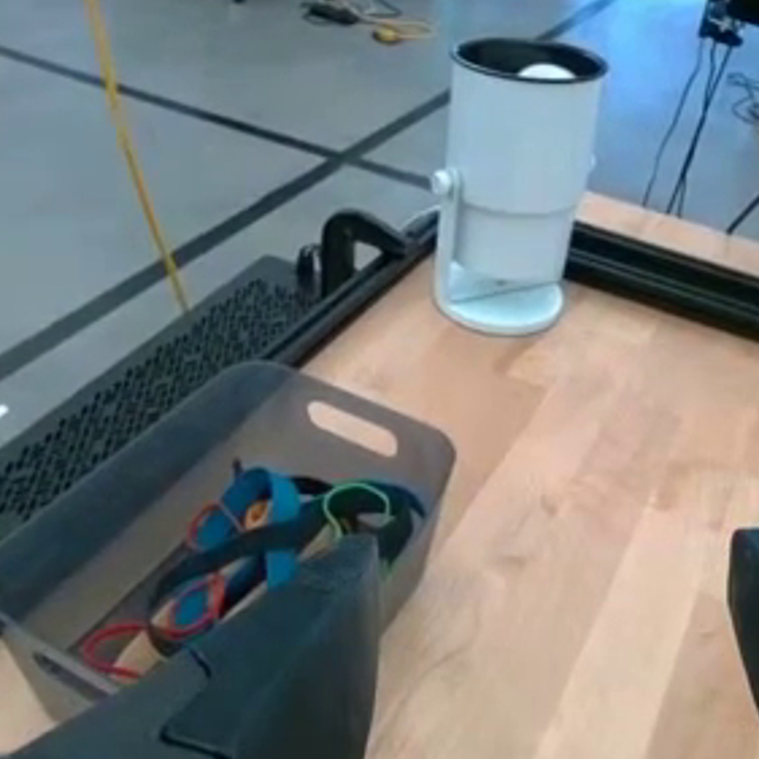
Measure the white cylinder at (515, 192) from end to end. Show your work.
True span ≈ 16.7 cm
Edges: (506, 278), (532, 42)
Span in pixels = √((532 − 506)² + (278 − 42)²) = 237 px
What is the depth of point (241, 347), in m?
1.061
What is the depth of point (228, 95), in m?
3.231
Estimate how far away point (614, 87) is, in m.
3.798
